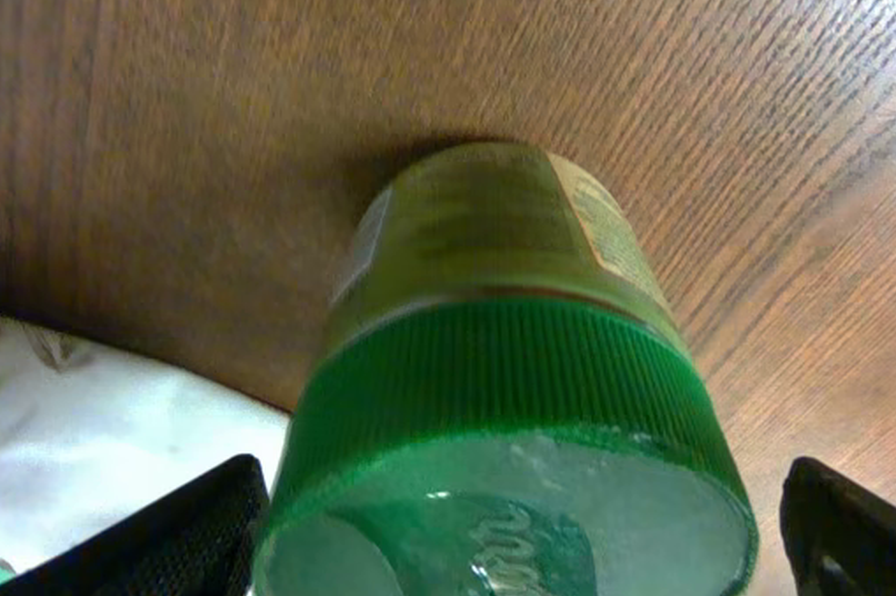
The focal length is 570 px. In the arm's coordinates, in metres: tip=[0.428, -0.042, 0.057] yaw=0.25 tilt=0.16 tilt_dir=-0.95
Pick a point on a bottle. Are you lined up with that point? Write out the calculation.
Bottle: at (474, 445)
Going straight down, the gripper lands at: (504, 278)
Offset right in the picture ≈ -0.005 m
Offset up in the picture ≈ 0.031 m (measured in the arm's xy plane; from this camera angle, the point appears below the landing spot)
Picture right, in the arm's axes = (cos(yaw), sin(yaw)) = (cos(0.25), sin(0.25)) = (0.969, 0.247)
Picture up, in the arm's axes = (-sin(yaw), cos(yaw)) = (-0.247, 0.969)
Move = offset right · picture right + offset up · picture up = -0.005 · (0.969, 0.247) + 0.031 · (-0.247, 0.969) = (-0.013, 0.029) m
New position = tip + move = (0.428, -0.042) + (-0.013, 0.029) = (0.415, -0.013) m
Length of the move = √((-0.013)² + 0.029²) = 0.032 m
Lined up (within 0.02 m)? 0.032 ≥ 0.02, so no
